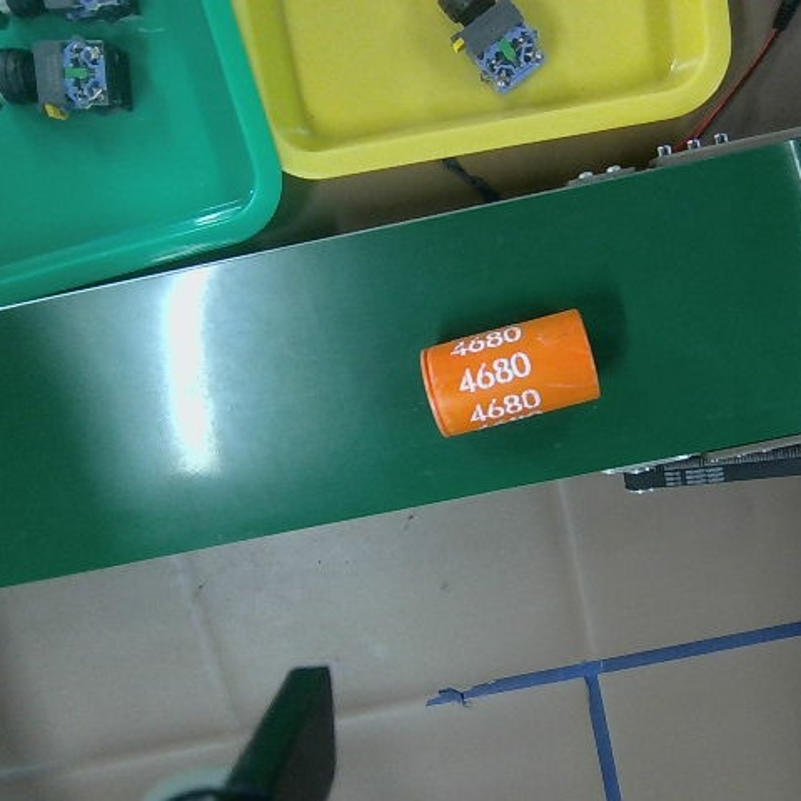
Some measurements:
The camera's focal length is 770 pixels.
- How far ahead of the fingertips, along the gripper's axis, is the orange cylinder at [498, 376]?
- The orange cylinder at [498, 376]: 20.6cm.
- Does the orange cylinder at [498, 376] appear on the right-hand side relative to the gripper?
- no
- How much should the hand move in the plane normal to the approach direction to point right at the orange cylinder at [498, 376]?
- Go 1.7cm left and 5.1cm up.
